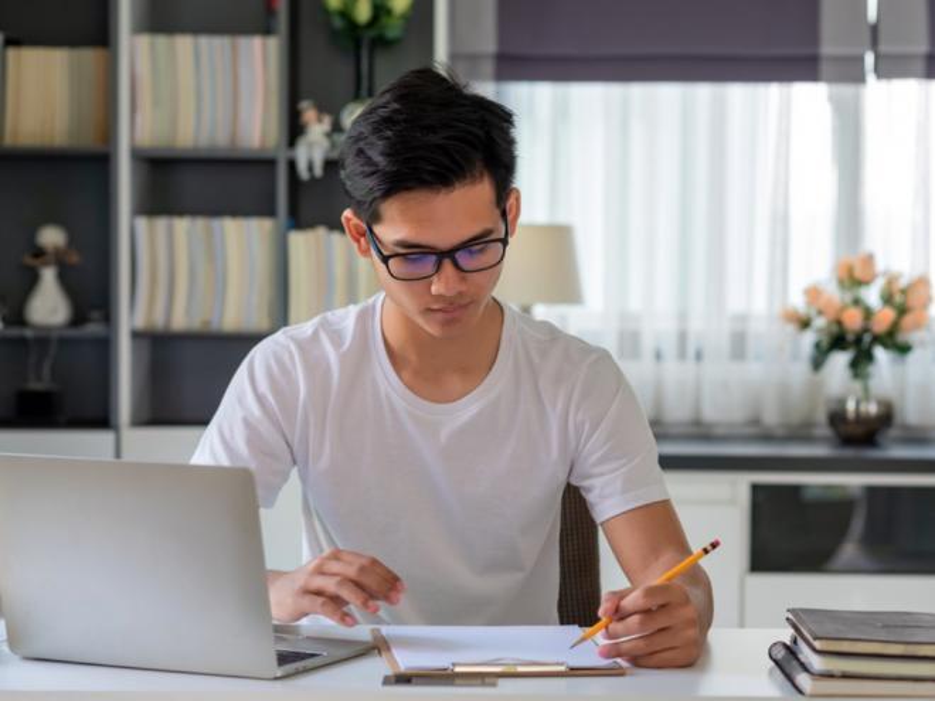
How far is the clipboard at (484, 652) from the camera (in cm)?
161.4
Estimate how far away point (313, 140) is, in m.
3.930
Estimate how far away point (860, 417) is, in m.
3.902
